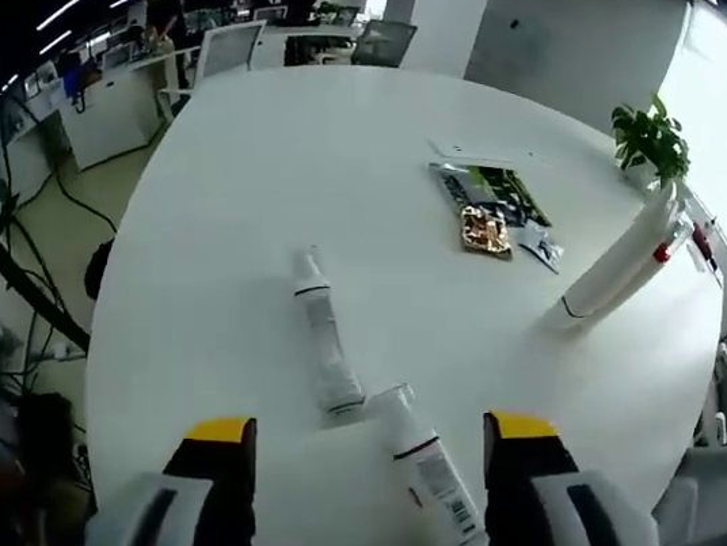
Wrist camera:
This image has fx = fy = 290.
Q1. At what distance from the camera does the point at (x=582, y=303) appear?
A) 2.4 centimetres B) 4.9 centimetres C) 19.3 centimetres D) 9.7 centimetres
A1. C) 19.3 centimetres

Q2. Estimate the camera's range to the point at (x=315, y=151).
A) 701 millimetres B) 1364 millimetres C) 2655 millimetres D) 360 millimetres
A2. D) 360 millimetres

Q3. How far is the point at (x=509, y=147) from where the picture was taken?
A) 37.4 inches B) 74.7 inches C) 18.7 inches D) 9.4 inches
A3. C) 18.7 inches

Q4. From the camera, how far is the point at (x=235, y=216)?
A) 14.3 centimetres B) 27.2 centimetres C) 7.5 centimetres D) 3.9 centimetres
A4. B) 27.2 centimetres

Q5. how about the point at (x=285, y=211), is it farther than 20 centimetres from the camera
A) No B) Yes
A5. B) Yes

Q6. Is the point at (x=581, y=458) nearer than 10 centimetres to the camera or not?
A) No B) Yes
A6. A) No

